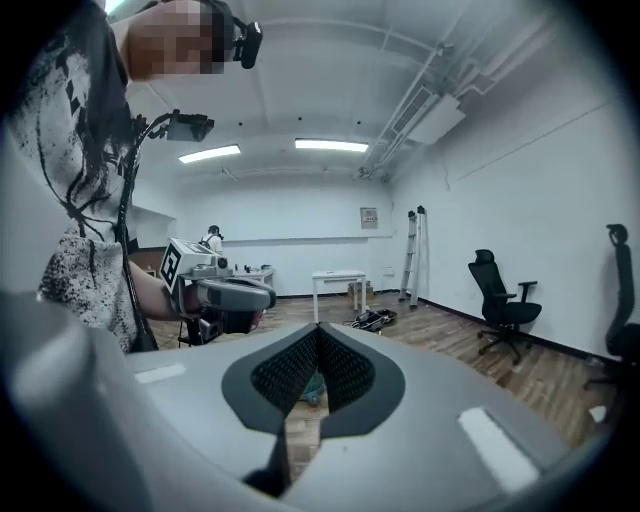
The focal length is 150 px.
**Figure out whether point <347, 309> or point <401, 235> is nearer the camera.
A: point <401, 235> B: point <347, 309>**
B

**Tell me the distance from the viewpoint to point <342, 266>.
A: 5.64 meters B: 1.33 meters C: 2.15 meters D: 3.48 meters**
D

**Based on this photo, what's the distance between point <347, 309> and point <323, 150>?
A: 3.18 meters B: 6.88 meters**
A

